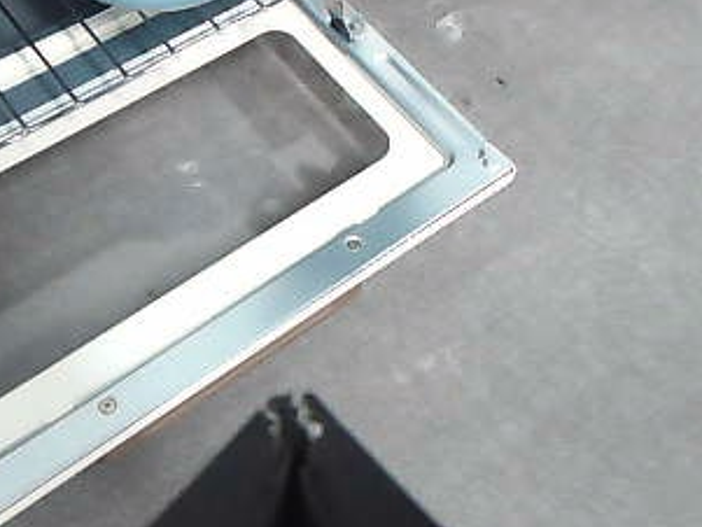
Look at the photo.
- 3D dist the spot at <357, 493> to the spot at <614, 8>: 53.4 cm
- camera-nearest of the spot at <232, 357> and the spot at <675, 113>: The spot at <232, 357>
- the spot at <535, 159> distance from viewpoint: 53.0 cm
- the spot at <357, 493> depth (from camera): 10.1 cm
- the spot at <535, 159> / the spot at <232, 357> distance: 20.2 cm
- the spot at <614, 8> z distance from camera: 58.9 cm
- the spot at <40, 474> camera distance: 38.0 cm
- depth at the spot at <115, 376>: 40.3 cm
